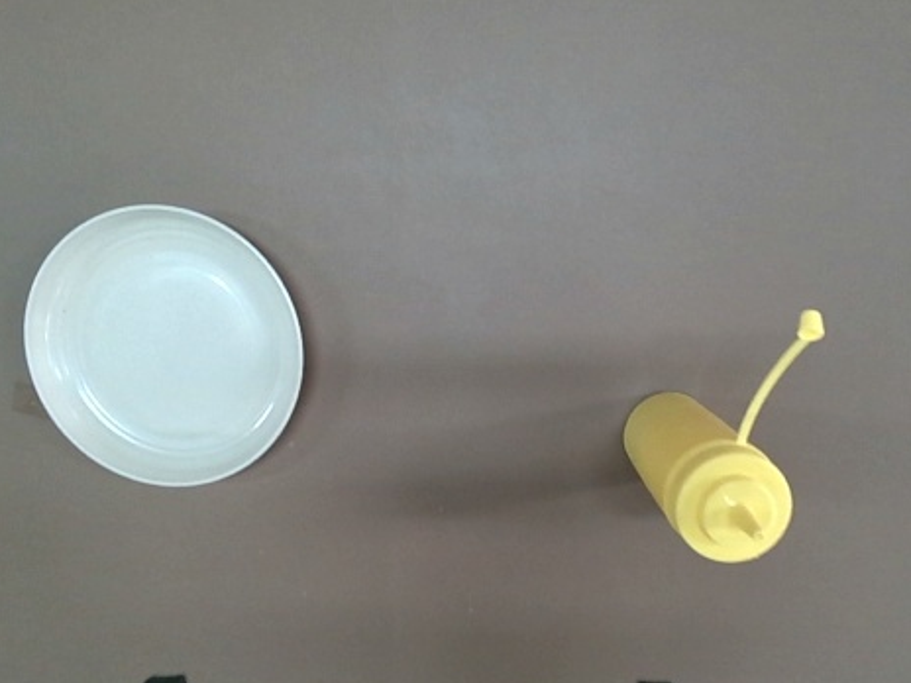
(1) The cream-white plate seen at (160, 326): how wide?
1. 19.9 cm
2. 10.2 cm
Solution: 1. 19.9 cm
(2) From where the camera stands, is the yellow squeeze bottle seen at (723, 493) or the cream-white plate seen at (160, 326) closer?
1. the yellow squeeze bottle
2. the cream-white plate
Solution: 1. the yellow squeeze bottle
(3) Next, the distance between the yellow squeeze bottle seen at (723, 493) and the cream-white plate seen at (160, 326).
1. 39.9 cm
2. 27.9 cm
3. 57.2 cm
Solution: 1. 39.9 cm
